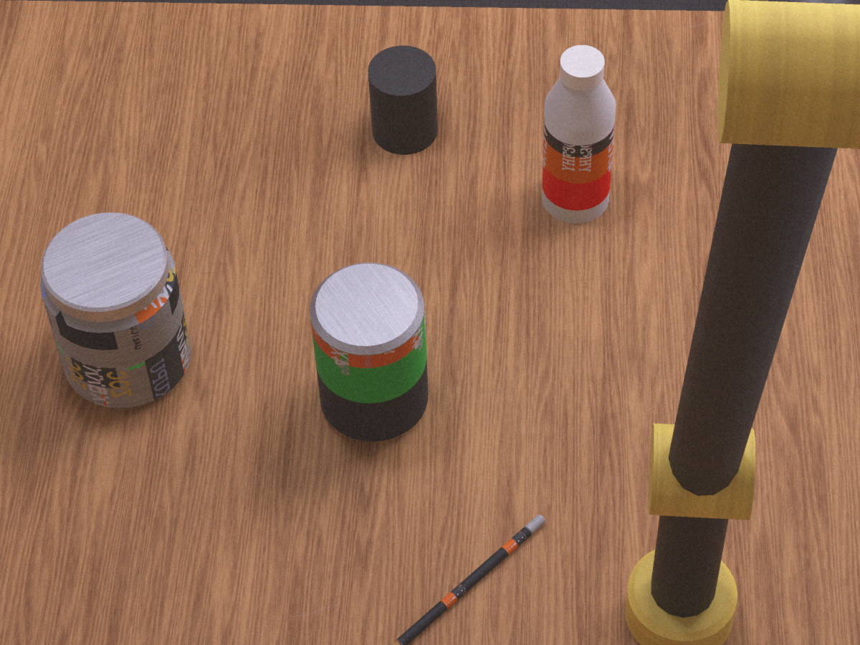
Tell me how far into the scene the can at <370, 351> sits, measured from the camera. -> about 1.3 m
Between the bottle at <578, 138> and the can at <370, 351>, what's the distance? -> about 0.2 m
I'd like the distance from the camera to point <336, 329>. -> about 1.3 m
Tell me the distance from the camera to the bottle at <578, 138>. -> about 1.4 m
